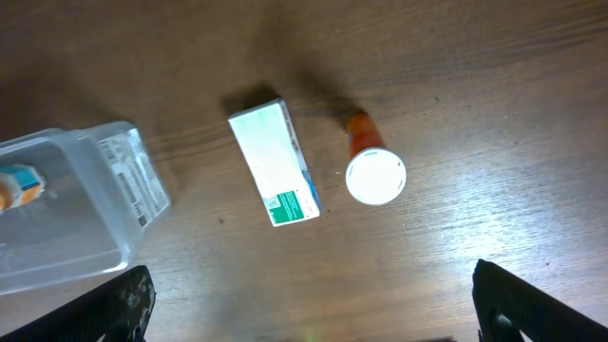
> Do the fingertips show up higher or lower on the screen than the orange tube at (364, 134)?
lower
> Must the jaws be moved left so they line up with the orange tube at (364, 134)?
no
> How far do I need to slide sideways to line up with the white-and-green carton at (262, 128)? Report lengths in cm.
3.7 centimeters to the left
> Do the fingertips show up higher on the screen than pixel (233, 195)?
no
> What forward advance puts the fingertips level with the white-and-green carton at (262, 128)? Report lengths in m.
0.205 meters
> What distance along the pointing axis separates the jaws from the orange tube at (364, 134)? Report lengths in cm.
14.9 centimeters
